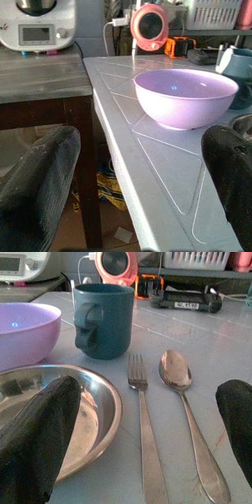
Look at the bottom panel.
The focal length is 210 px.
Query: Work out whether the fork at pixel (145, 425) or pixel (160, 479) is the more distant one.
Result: the fork at pixel (145, 425)
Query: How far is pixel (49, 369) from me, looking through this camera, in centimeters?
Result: about 22.1 cm
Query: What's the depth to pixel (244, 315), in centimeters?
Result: about 54.5 cm
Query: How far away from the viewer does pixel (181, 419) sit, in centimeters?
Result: about 20.5 cm
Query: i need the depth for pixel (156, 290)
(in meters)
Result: about 0.570 m
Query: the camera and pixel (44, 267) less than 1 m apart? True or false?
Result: true
